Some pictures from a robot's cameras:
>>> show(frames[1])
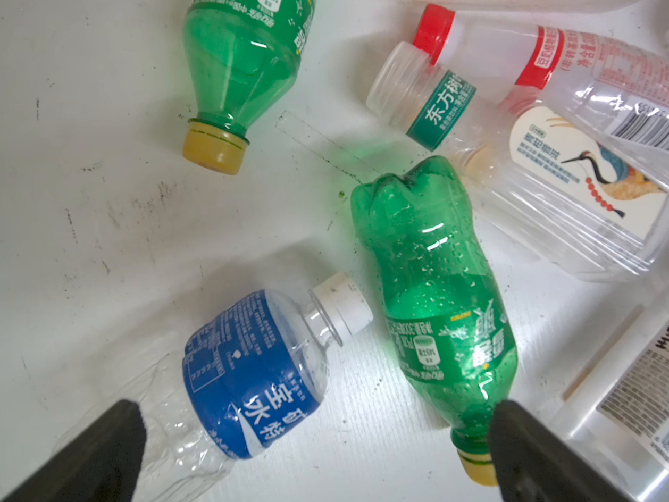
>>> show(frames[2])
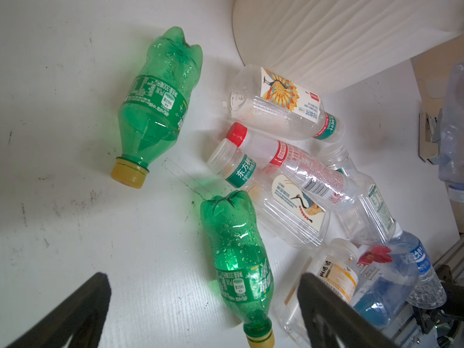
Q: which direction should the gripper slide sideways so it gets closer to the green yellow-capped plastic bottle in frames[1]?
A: right
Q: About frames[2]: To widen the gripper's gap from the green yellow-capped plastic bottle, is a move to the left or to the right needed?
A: right
